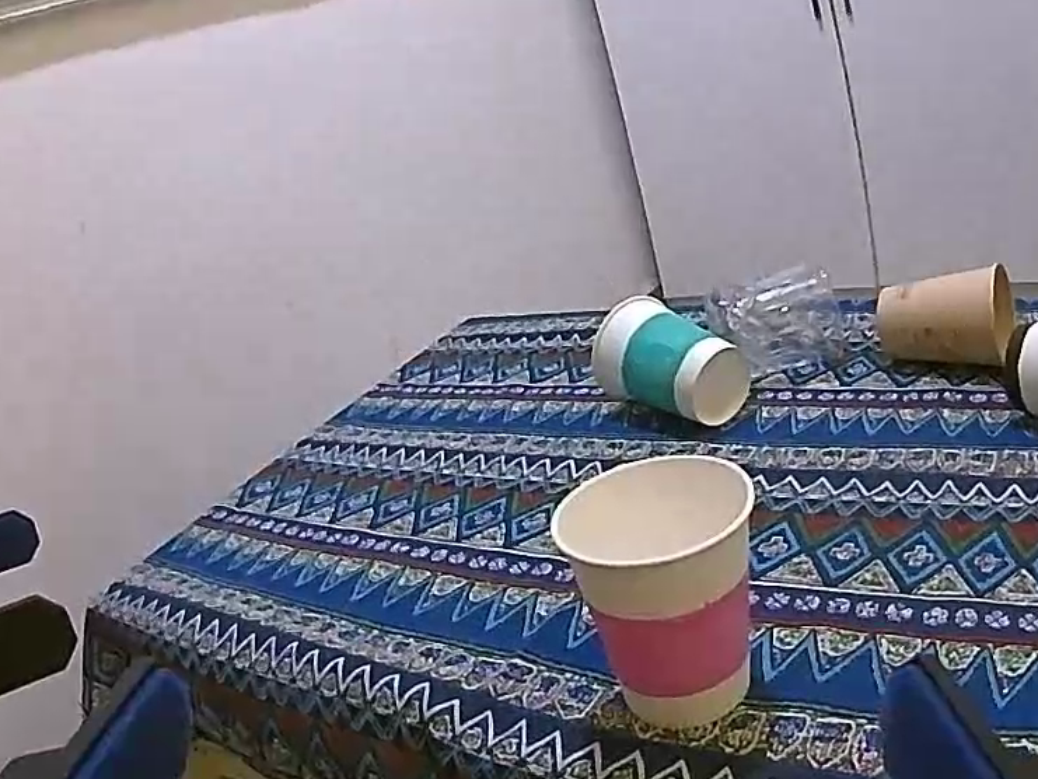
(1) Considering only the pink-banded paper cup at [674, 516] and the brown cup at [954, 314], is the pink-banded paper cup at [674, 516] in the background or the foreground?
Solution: the foreground
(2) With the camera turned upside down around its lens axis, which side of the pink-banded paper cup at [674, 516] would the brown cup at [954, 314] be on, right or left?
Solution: left
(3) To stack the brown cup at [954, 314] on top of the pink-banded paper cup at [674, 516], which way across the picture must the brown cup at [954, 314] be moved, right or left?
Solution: left
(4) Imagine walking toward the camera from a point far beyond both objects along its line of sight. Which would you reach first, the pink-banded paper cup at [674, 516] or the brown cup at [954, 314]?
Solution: the brown cup
